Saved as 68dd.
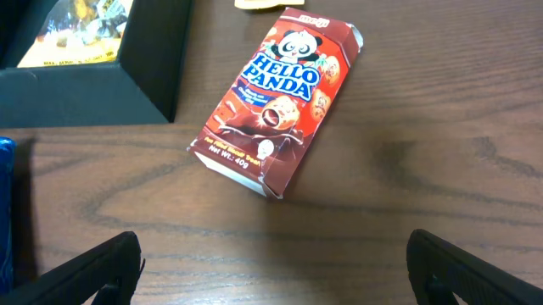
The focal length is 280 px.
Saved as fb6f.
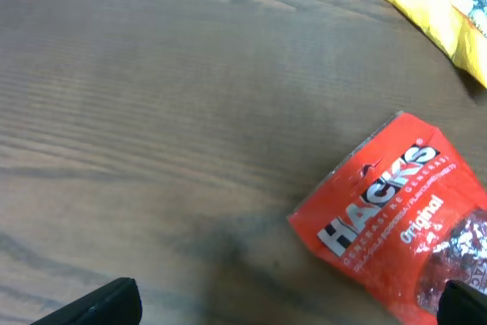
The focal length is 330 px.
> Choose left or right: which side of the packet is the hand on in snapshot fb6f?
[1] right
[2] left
2
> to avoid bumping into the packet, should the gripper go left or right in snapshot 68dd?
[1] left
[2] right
2
